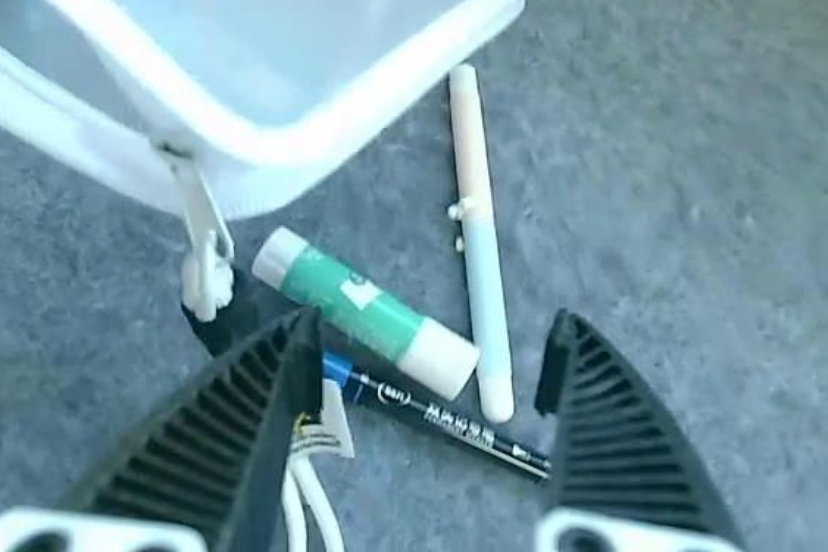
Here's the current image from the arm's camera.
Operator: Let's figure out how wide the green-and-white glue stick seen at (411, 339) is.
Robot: 1.7 cm
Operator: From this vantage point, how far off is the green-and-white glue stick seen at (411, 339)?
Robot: 21.5 cm
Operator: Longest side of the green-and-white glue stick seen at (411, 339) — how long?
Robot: 8.0 cm
